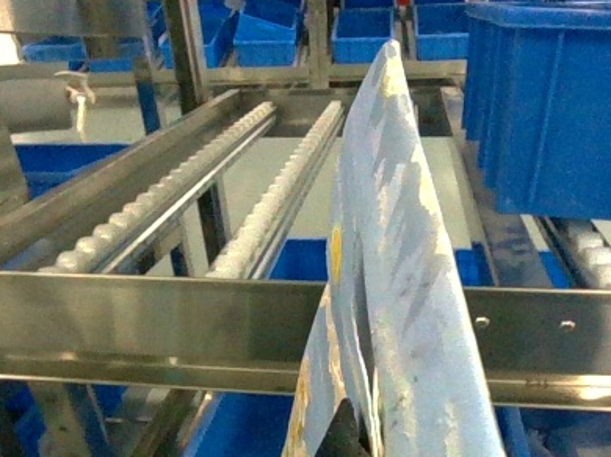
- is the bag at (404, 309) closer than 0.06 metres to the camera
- No
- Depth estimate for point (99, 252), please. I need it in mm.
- Around 623 millimetres
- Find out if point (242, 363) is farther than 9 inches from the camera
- Yes
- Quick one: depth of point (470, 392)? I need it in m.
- Around 0.069 metres
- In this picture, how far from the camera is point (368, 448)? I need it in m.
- Around 0.082 metres
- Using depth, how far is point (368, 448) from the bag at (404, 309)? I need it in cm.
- Around 1.9 centimetres
